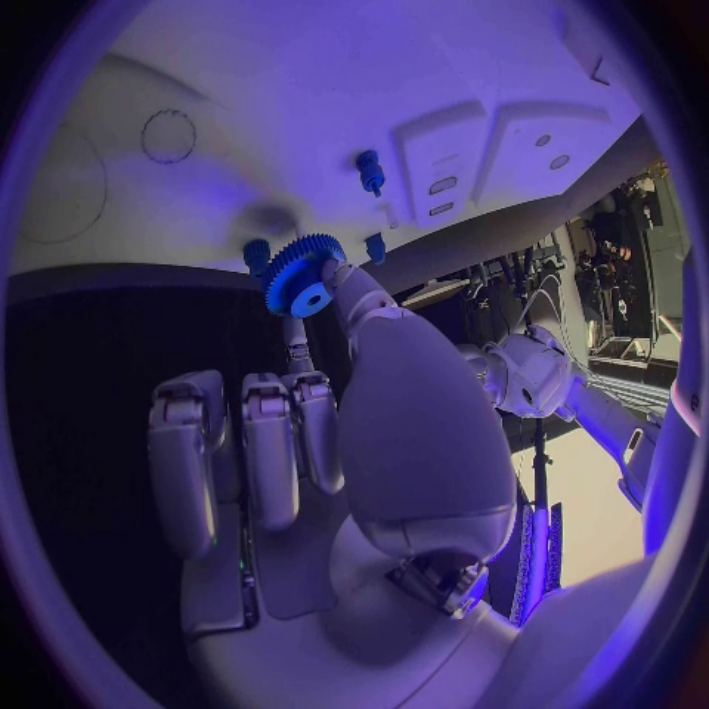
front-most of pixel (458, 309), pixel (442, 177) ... pixel (442, 177)
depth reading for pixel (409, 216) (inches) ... 6.8
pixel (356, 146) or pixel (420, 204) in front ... pixel (356, 146)
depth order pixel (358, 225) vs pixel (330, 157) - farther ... pixel (358, 225)
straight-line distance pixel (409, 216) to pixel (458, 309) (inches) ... 84.8
